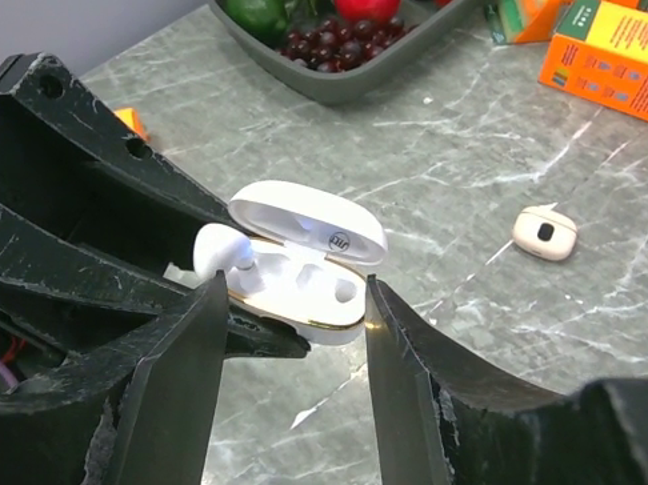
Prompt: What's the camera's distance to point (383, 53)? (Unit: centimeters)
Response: Approximately 53.4 cm

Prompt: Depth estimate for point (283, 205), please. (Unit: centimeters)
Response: Approximately 16.4 cm

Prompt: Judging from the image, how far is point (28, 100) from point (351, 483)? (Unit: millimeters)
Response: Approximately 364 mm

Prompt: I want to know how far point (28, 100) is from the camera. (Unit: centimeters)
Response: Approximately 15.5 cm

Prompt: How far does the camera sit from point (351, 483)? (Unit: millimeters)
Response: Approximately 413 mm

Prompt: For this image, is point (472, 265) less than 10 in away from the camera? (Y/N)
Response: N

